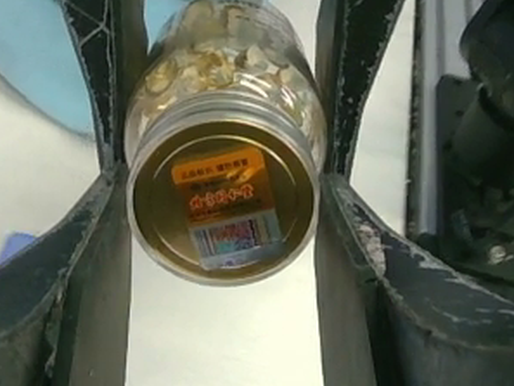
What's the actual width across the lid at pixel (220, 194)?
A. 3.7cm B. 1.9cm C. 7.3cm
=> A
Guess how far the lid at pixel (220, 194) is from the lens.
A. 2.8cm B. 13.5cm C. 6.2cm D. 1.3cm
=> B
